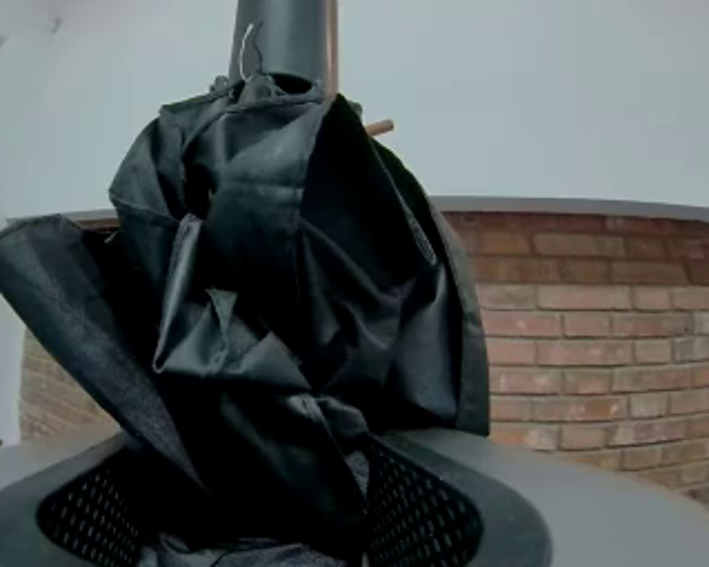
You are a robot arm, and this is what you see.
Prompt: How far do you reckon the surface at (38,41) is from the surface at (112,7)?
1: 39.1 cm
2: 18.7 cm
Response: 1

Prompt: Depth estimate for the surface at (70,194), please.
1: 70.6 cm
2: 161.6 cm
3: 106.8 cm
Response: 1

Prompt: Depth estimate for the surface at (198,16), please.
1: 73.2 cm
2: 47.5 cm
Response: 1

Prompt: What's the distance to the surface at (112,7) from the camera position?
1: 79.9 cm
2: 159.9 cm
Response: 1

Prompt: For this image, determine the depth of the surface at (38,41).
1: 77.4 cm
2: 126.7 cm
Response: 1

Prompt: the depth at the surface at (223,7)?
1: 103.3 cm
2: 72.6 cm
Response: 2

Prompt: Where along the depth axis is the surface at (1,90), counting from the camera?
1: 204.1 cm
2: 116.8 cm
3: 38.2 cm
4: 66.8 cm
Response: 4

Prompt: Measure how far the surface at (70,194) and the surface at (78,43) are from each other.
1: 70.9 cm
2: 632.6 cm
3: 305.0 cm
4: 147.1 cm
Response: 1

